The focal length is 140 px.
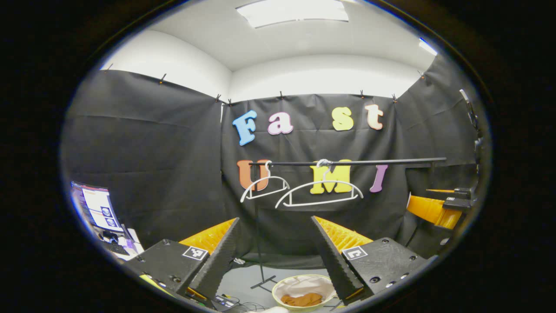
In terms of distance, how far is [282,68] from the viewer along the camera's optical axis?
59.56 inches

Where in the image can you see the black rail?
(347, 163)

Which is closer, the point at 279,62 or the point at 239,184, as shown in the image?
the point at 239,184

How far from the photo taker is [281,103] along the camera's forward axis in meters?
1.124

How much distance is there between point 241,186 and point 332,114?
1.022m

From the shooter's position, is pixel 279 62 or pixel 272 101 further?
pixel 279 62

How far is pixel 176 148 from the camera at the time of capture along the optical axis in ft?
2.580

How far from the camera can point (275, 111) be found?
3.713ft

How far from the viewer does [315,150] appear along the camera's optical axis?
1.029m

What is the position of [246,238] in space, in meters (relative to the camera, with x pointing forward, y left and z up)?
(1.075, 0.293, -0.845)

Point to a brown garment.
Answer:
[301,299]

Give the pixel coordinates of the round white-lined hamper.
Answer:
[284,288]

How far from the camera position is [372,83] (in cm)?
112.6

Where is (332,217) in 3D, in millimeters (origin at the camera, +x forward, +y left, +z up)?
(934, -421, -511)

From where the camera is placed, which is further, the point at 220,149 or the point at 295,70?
the point at 295,70

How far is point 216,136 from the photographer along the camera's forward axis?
3.696 feet

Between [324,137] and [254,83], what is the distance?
1.304 metres

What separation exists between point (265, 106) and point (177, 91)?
0.783m

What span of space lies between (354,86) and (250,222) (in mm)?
1879

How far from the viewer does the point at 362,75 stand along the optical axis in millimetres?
1183
